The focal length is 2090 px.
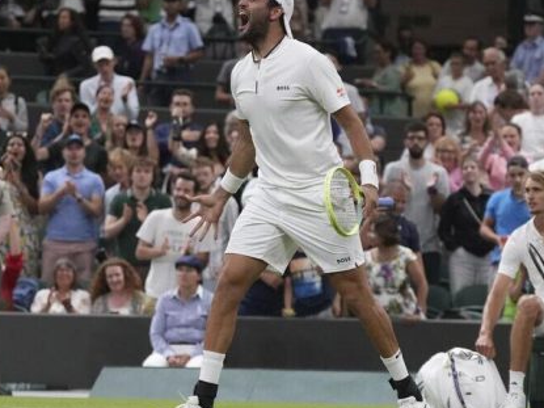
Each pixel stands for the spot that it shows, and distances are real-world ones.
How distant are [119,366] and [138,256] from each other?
40.9 inches

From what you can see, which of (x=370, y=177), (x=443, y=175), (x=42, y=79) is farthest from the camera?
(x=42, y=79)

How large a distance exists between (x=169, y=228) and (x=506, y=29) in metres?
12.0

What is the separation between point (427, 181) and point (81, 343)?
12.1 feet

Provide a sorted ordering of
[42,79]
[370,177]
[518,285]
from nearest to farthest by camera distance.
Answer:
[370,177], [518,285], [42,79]

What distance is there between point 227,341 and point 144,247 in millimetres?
7464

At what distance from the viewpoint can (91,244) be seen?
63.1ft

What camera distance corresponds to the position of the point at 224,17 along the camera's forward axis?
2504 centimetres

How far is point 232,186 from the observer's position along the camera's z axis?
11.4 metres

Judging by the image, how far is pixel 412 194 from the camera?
19.5 meters

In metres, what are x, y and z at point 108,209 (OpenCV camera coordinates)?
(-1.50, 0.05, 19.21)

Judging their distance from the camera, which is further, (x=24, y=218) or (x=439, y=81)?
(x=439, y=81)

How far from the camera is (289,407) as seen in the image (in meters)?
15.4

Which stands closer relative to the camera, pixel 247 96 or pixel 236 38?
pixel 247 96

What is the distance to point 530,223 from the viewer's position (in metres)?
13.9

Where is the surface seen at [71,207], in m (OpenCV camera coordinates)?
(-1.84, 0.04, 19.19)

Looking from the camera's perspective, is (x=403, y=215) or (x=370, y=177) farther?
(x=403, y=215)

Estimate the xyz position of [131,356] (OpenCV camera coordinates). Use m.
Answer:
(-1.21, 1.32, 18.13)

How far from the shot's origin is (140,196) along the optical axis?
1913 centimetres

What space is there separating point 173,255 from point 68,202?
1.40 meters

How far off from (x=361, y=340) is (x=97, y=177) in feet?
10.3

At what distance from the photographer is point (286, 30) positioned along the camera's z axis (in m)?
11.2

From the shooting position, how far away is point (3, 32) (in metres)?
24.9
